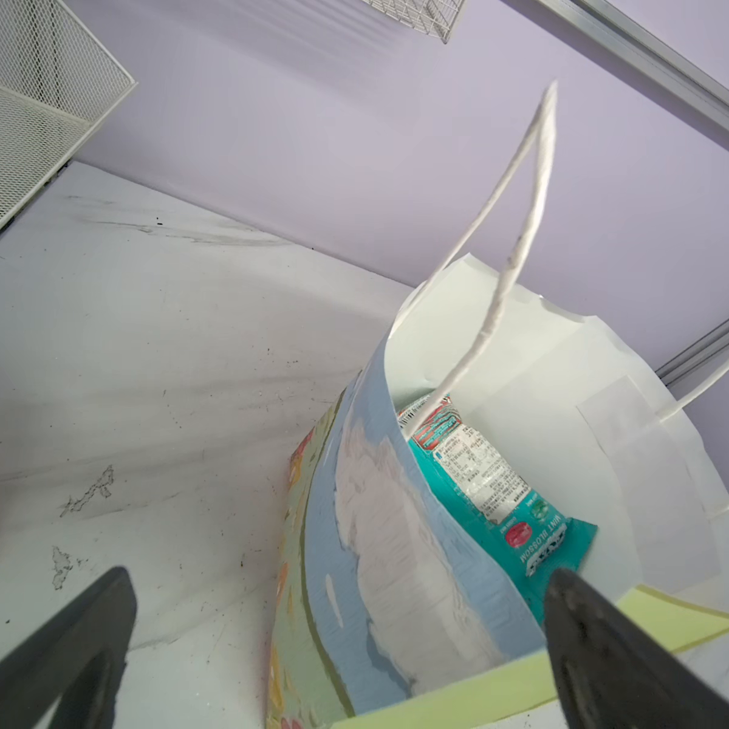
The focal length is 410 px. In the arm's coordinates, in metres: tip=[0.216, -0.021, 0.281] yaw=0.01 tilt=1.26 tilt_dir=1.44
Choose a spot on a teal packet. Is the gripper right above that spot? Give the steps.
Teal packet: pixel (527, 535)
Where the gripper would land: (188, 714)
Gap right in the image ~ 0.168 m
Gap up in the image ~ 0.074 m
Image right, in the arm's axes = (cos(yaw), sin(yaw)) = (cos(0.01), sin(0.01)) = (1.000, 0.010)
Image up, in the arm's axes = (-sin(yaw), cos(yaw)) = (-0.010, 1.000)
Move = gap right * image right + gap up * image up = 0.168 * (1.000, 0.010) + 0.074 * (-0.010, 1.000) = (0.167, 0.076) m
New position = tip + move = (0.216, -0.021) + (0.167, 0.076) = (0.383, 0.055) m
Length of the move = sqrt(0.167**2 + 0.076**2) = 0.183 m
Lined up (within 0.02 m)? 0.183 >= 0.02, so no
